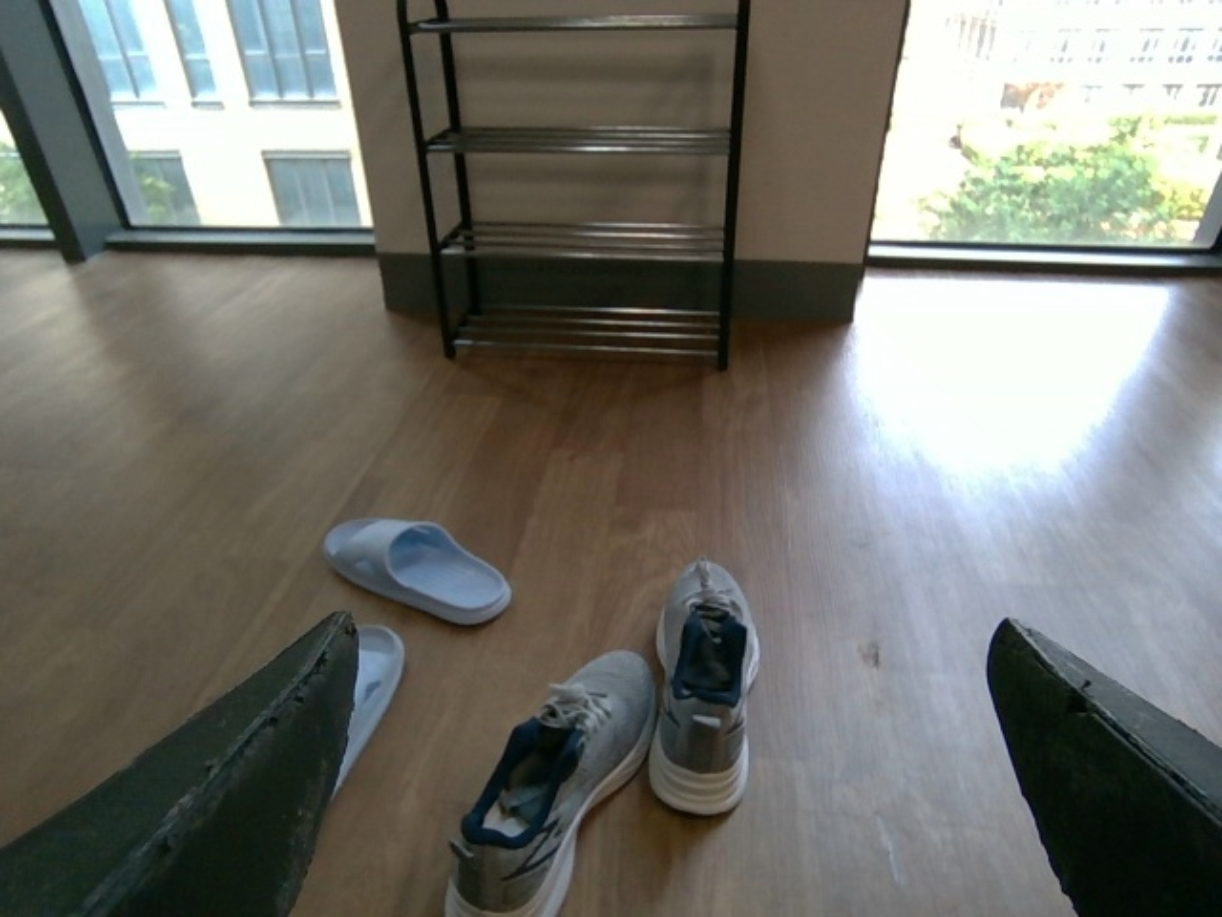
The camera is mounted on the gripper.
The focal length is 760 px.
If the sneaker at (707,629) should be pushed toward the pale blue slipper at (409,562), do the fingers go on its left or right side in the camera image?
Answer: Right
Leave the leftmost of the two items and take the other. Which one gets taken, the sneaker or the pale blue slipper?
Answer: The sneaker
